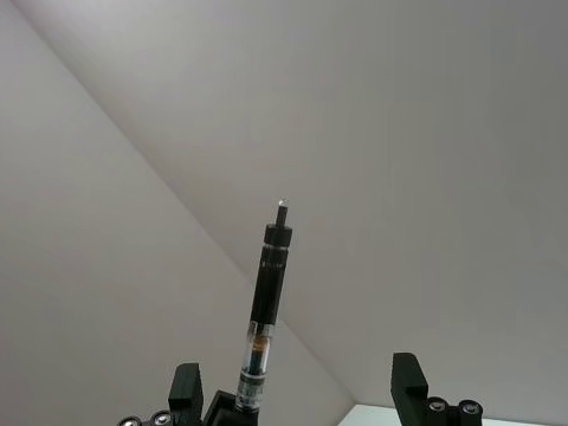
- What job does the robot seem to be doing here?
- Probably picking up or placing a pen-like object.
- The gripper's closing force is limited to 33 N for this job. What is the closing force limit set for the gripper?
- 33 N
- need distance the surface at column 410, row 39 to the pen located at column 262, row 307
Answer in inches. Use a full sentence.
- The pen located at column 262, row 307 lies at a distance from the surface at column 410, row 39 of about 8.6 inches.
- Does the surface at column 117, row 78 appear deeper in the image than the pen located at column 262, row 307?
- yes
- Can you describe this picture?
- A slim black pen-like object with a clear section stands tilted in a dark holder between two black gripper fingers, with plain grey surfaces behind it.
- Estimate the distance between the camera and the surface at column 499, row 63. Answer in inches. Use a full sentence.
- Along the camera's viewing axis, the surface at column 499, row 63 is 10.8 inches out.
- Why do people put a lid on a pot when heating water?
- A lid keeps heat and steam in, so the water boils sooner.
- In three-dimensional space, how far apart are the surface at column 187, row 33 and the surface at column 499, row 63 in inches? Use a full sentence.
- As the crow flies, the surface at column 187, row 33 to the surface at column 499, row 63 is 13.8 inches.
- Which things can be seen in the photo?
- A black and clear pen-like object, a dark holder, two black gripper fingers, plain grey surfaces and a pale strip at the bottom right.
